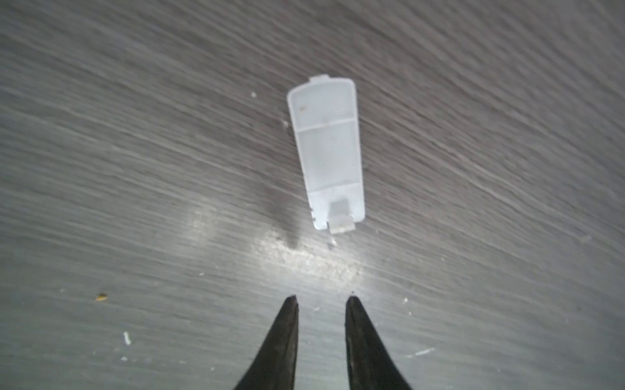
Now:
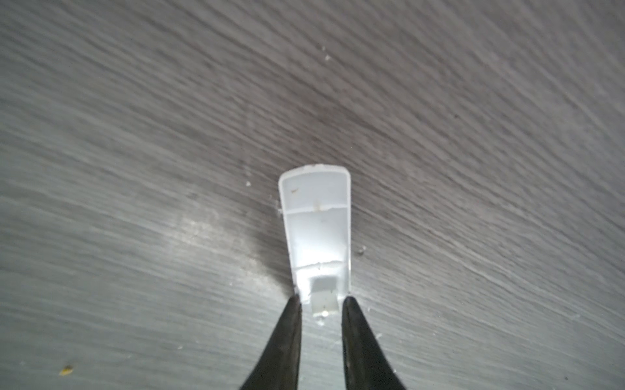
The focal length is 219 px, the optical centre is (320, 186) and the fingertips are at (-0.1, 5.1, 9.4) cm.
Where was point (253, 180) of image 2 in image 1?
[257, 90]
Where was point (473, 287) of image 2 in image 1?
[480, 206]
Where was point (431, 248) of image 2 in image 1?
[436, 162]
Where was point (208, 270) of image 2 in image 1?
[222, 190]
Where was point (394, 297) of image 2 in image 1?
[402, 218]
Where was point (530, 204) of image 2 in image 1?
[535, 109]
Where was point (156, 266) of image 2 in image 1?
[175, 187]
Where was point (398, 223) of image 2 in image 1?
[402, 135]
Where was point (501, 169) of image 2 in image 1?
[502, 69]
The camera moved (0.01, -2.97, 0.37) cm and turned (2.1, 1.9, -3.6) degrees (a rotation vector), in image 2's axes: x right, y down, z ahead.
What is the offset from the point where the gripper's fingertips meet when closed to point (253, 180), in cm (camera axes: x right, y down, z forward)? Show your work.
Match in image 1: (257, 90)
Lens distortion: small
Corrected for the turn = (257, 90) rotated by (-2.1, -1.9, 3.6) degrees = (256, 95)
Disparity in y = 95 − 180 = -85 px
Pixels from centre = 95 − 186 = -91 px
Depth = (focal length × move down − pixels from centre × move ahead) / disparity = (219 × (-2.97) − (-91) × 0.37) / (-85) = (-650.43 − (-33.67)) / (-85) = -616.76 / (-85) = 7.3 cm
Right of the camera = (x − centre x) × depth / focal length = (253 − 320) × 7.3 / 219 = -2.2 cm
Down from the camera = (y − centre y) × depth / focal length = (180 − 186) × 7.3 / 219 = -0.2 cm
From the fingertips = (right, down, depth) − fingertips = (-2.2, -0.2, 7.3) − (-0.1, 5.1, 9.4) = (-2.1, -5.3, -2.1) cm
Between the fingers? no
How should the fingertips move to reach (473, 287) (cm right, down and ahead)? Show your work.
Match in image 1: (480, 206)
Lens distortion: small, but non-square pixels can throw off triangulation
Depth ≈ 11.2 cm
Right of the camera ≈ 7.9 cm
Down from the camera ≈ 4.9 cm
From the fingertips = (right, down, depth) − fingertips = (7.9, 4.9, 11.2) − (-0.1, 5.1, 9.4) = (8.0, -0.2, 1.8) cm
Between the fingers? no
